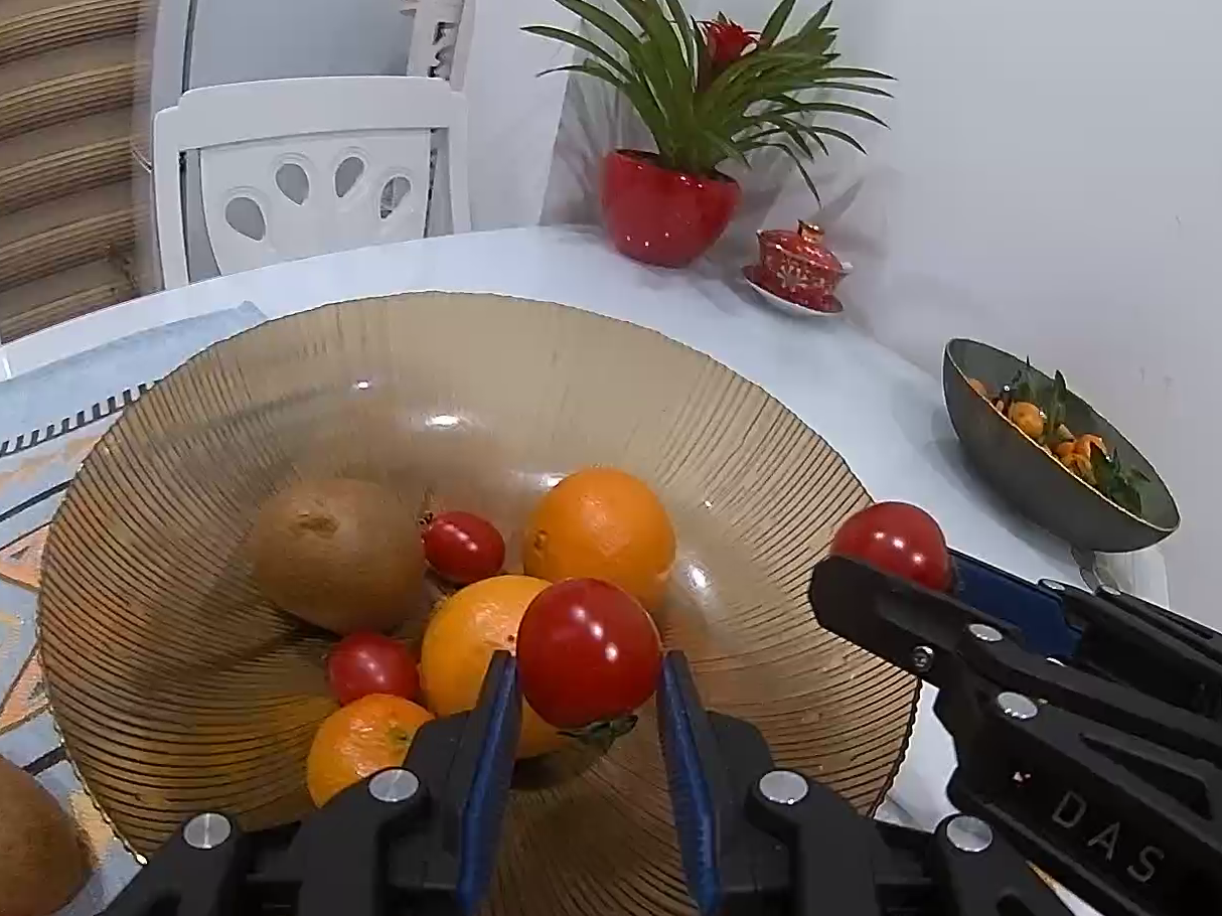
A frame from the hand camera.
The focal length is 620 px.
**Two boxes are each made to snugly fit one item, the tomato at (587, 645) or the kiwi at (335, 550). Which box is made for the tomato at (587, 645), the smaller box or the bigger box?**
The smaller box.

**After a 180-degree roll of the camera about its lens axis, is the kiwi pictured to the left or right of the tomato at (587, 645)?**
Right.

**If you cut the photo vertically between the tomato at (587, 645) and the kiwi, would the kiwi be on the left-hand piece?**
Yes.

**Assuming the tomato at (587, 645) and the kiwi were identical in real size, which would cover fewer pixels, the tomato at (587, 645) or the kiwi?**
The kiwi.

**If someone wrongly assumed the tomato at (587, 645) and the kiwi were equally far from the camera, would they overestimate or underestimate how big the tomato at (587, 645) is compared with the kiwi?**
Overestimate.

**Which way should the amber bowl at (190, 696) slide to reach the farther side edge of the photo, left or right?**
Right.

